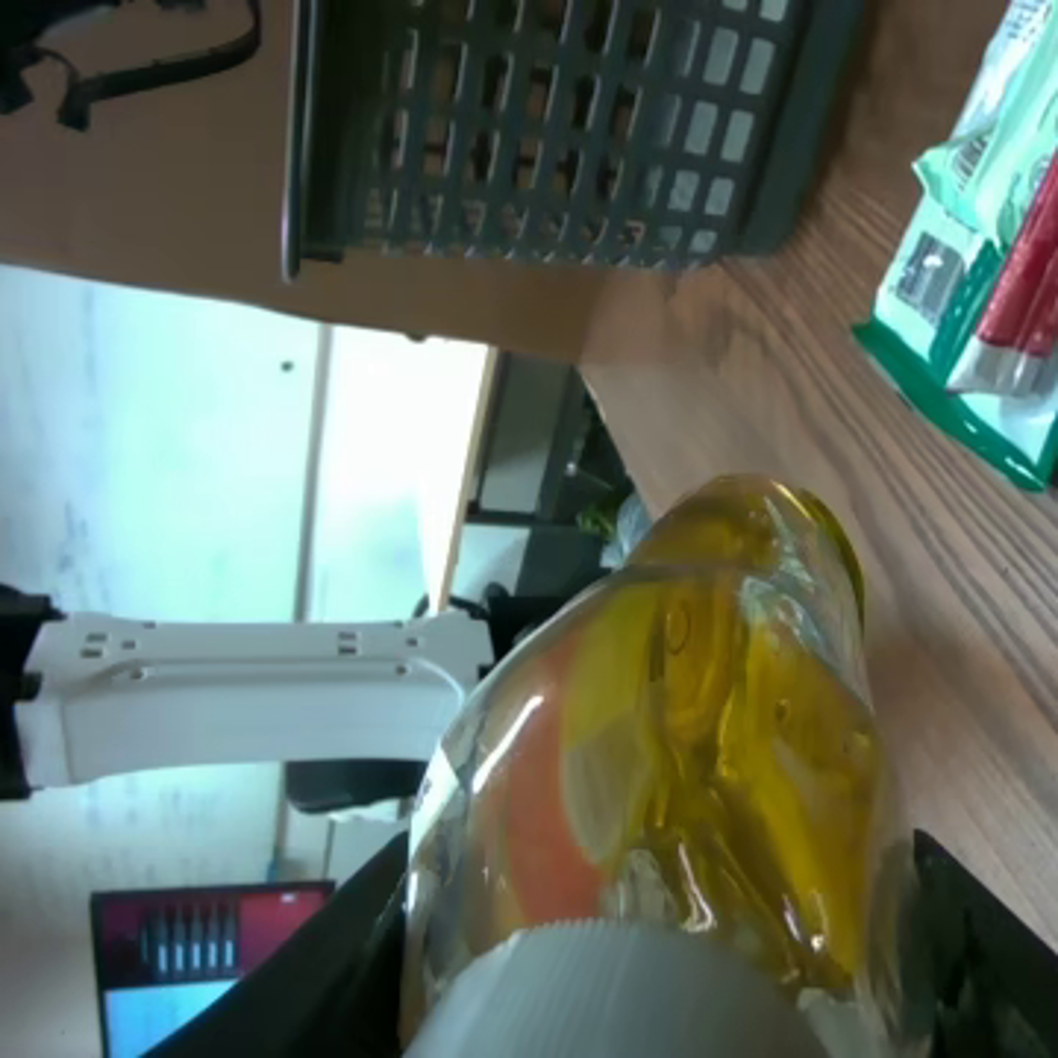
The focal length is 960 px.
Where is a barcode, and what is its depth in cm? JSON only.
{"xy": [933, 265], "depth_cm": 40.7}
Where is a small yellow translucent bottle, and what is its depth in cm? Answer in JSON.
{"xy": [659, 789], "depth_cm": 7.7}
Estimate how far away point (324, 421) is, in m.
2.58
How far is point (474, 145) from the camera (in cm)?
48.1
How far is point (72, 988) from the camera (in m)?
3.52
